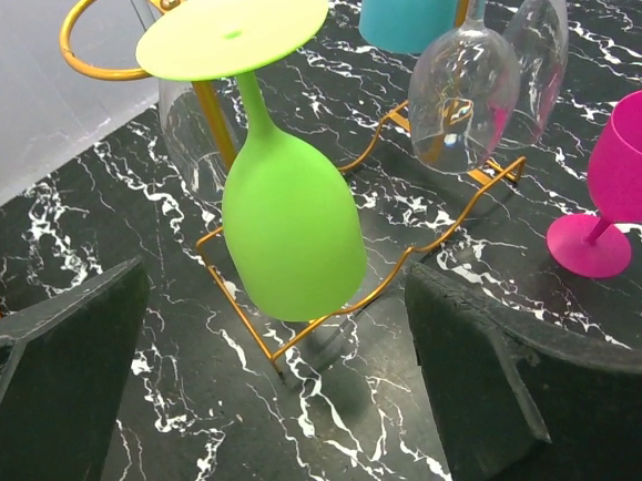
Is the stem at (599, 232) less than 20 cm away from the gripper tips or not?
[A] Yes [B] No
B
